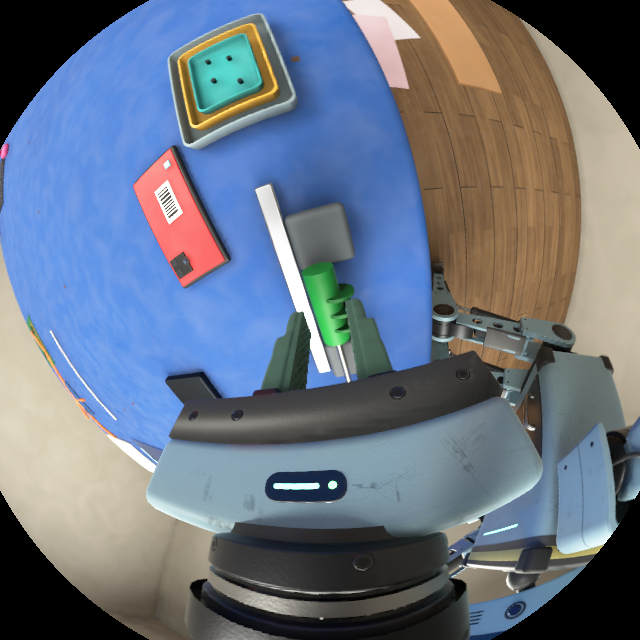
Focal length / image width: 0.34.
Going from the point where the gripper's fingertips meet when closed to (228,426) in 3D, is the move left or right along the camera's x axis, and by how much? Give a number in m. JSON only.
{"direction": "left", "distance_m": 0.034}

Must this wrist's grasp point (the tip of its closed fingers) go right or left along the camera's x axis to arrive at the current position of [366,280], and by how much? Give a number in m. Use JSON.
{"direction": "right", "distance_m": 0.042}

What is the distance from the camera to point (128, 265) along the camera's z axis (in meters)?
0.205

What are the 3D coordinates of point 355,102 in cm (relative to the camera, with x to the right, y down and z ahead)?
(3.2, -19.8, 12.6)

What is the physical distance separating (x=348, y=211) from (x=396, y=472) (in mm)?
197

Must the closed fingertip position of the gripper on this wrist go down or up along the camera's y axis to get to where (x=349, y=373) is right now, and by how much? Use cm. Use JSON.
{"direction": "down", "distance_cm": 6.0}

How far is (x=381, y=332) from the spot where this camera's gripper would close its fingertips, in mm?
117

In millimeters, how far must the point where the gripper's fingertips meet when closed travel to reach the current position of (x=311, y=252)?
59

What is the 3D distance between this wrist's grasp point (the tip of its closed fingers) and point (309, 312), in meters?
0.074

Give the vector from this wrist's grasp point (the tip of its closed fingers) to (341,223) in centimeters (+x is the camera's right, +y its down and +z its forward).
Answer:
(1.2, -7.5, 0.9)

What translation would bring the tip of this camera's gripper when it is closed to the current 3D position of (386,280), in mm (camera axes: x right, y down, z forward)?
(63, -39, 63)

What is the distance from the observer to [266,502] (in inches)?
1.42

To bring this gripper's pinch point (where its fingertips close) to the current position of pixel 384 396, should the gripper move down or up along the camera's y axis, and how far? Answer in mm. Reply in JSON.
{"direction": "down", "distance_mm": 23}

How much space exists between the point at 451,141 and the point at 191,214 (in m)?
1.098

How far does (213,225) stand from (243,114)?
117 mm

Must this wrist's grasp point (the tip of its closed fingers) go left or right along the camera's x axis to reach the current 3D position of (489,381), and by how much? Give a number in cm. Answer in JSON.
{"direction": "right", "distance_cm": 4.2}

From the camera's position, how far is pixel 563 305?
984 mm

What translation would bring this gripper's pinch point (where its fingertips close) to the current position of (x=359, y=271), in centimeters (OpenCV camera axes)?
(3.4, -4.7, 6.0)

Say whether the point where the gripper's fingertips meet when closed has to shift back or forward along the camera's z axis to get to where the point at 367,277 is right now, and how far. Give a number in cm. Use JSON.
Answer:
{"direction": "forward", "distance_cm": 6.2}

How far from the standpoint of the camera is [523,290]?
95.9 centimetres
